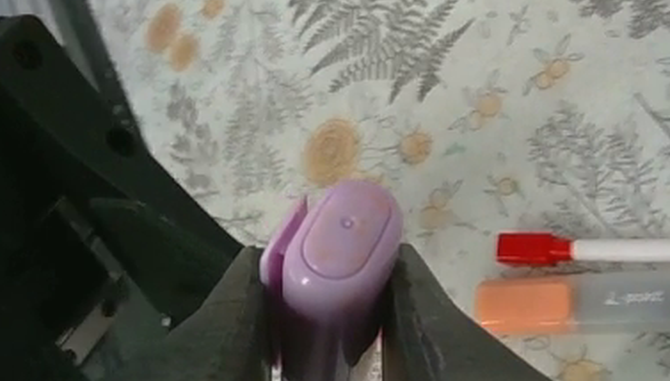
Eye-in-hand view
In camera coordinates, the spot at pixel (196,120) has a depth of 20.3 inches.
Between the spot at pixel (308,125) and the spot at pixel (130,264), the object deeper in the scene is the spot at pixel (308,125).
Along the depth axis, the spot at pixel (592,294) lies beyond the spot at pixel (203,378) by 8.6 inches.
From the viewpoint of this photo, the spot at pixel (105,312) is 9.4 inches away.
